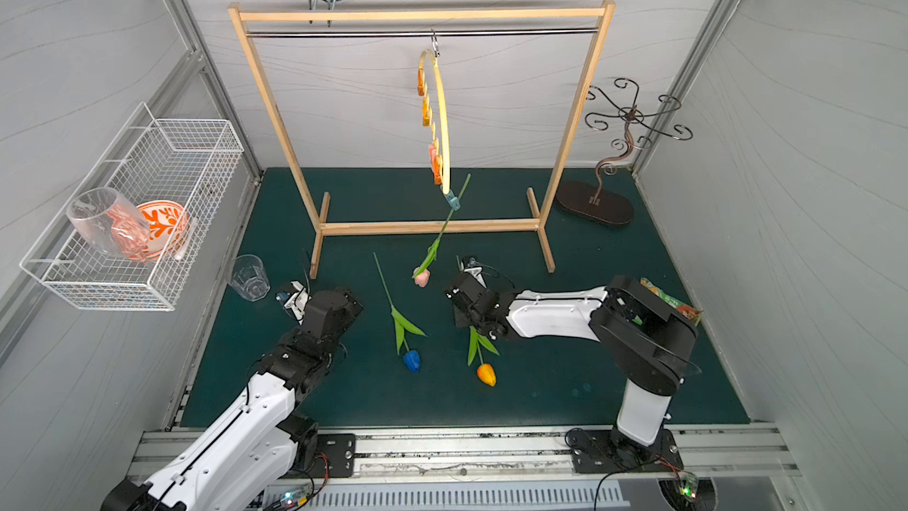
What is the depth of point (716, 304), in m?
0.952
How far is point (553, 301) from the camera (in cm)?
60.4
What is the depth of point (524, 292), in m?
0.680
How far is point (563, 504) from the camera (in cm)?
71.0
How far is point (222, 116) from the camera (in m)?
1.085
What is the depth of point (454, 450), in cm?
76.8
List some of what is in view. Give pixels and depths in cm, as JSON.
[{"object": "blue tulip flower", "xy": [413, 360], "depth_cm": 83.9}, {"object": "clear drinking glass", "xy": [249, 279], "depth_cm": 98.8}, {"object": "brown metal mug tree", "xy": [576, 198], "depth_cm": 114.5}, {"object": "aluminium base rail", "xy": [413, 458], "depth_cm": 76.2}, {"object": "wooden clothes rack", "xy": [537, 225], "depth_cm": 108.1}, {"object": "white wire basket", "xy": [175, 174], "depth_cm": 78.9}]
